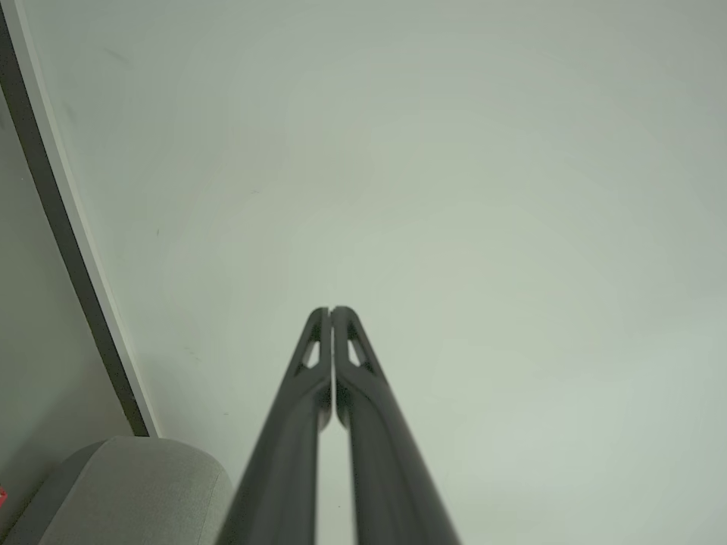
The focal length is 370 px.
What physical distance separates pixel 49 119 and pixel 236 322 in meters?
0.468

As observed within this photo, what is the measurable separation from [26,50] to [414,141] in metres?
0.597

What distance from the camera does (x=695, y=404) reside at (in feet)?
2.992

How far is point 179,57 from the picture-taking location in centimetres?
51.4

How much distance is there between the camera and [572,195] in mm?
662

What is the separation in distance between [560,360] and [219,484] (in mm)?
741

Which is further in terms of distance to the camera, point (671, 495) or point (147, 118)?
point (671, 495)

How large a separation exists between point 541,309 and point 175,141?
74.1 cm

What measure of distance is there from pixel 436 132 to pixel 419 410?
62.0 cm

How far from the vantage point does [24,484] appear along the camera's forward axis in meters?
0.536

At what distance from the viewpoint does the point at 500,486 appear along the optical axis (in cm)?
104.0

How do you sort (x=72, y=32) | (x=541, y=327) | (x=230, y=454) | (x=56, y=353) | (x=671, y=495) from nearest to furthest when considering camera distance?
(x=72, y=32) < (x=56, y=353) < (x=541, y=327) < (x=230, y=454) < (x=671, y=495)

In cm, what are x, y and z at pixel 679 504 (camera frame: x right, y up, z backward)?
(96.0, -70.4, -112.8)

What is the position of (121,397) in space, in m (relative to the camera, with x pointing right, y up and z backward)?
(-0.585, -0.305, -0.818)

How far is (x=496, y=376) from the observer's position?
0.849 meters

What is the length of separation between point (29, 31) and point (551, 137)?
80.1 centimetres

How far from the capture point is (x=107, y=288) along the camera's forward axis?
68.0 cm

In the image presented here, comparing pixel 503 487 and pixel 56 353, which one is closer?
pixel 56 353

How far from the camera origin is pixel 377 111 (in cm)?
57.7

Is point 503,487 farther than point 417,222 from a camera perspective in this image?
Yes

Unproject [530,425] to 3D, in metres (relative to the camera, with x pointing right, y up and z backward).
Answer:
(0.409, -0.376, -0.927)

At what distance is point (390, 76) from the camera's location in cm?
55.5

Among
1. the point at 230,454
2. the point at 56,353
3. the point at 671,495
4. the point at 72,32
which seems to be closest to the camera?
the point at 72,32
